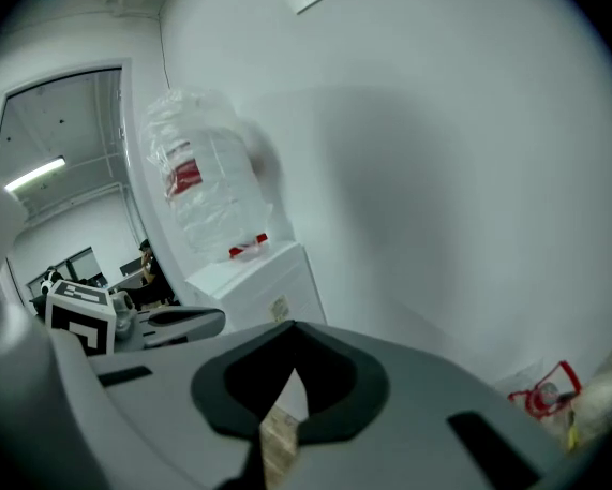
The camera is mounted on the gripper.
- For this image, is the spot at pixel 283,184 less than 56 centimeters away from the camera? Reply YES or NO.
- YES
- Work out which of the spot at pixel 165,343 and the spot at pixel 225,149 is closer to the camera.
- The spot at pixel 165,343
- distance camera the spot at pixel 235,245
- 35.3 centimeters
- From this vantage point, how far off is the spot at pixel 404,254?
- 31.0 centimeters
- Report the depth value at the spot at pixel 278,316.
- 37.9 centimeters
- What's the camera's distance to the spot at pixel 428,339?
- 34.6 centimeters
